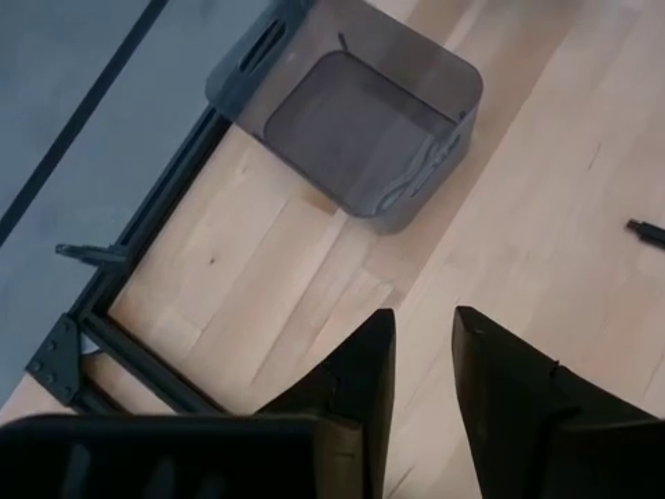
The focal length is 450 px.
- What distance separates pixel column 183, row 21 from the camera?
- It's 172.4 centimetres away.
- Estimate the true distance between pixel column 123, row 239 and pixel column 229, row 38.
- 142.1 centimetres
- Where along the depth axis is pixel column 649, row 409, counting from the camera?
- Pixel column 649, row 409 sits about 29.4 centimetres away.
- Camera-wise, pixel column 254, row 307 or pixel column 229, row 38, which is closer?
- Pixel column 254, row 307, by the look of it.
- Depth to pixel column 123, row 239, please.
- That's 43.9 centimetres.
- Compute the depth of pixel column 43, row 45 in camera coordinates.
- That's 189.7 centimetres.
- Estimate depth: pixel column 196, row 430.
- Approximately 3.7 centimetres.
